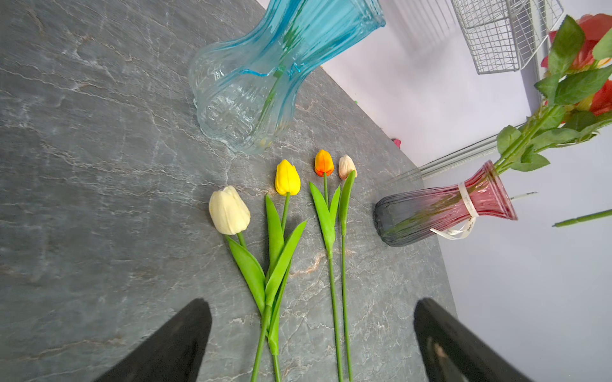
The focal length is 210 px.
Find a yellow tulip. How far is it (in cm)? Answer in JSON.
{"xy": [287, 183], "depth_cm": 27.9}
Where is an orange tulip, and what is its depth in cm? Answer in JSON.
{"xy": [324, 163], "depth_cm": 35.3}
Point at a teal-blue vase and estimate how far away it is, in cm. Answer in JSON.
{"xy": [247, 73], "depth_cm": 19.6}
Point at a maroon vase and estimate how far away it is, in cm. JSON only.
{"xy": [411, 212], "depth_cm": 41.9}
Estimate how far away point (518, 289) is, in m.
0.581
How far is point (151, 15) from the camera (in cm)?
24.7
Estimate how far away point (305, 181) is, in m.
0.343
